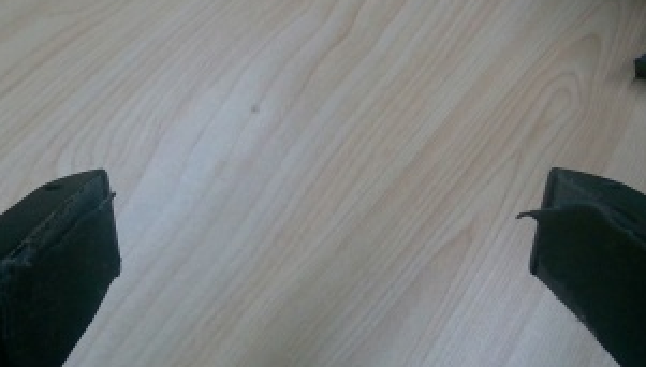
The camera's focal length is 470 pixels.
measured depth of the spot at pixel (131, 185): 7.8 inches.
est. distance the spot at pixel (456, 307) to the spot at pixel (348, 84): 4.7 inches.
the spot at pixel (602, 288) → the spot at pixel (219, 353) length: 5.3 inches.
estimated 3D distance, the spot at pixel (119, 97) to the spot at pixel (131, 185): 1.9 inches.
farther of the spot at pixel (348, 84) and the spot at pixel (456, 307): The spot at pixel (348, 84).
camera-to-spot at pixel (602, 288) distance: 3.1 inches.
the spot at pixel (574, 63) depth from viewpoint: 10.5 inches.
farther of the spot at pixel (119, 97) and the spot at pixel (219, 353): The spot at pixel (119, 97).
